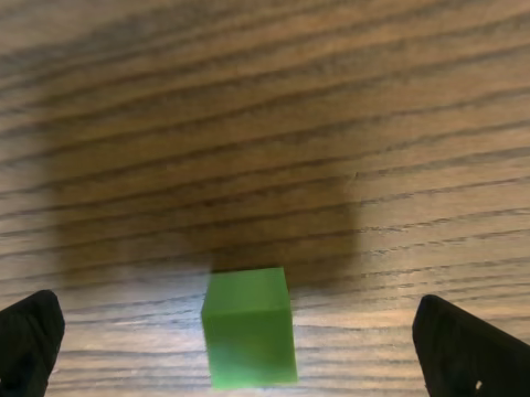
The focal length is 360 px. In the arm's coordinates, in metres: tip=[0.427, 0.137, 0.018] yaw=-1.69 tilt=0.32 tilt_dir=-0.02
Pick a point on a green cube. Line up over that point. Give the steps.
Green cube: at (251, 329)
Where the gripper would land: (237, 299)
Gap right in the picture ~ 0.004 m
Gap up in the picture ~ -0.008 m
Picture right, in the arm's axes = (cos(yaw), sin(yaw)) = (cos(-1.69), sin(-1.69)) = (-0.119, -0.993)
Picture up, in the arm's axes = (-sin(yaw), cos(yaw)) = (0.993, -0.119)
Move = gap right * picture right + gap up * picture up = 0.004 * (-0.119, -0.993) + (-0.008) * (0.993, -0.119) = (-0.008, -0.003) m
Target = tip + move = (0.427, 0.137) + (-0.008, -0.003) = (0.419, 0.134) m
Distance to move = sqrt((-0.008)**2 + (-0.003)**2) = 0.009 m
Lined up to begin with (within 0.02 m)? 0.009 < 0.02, so yes
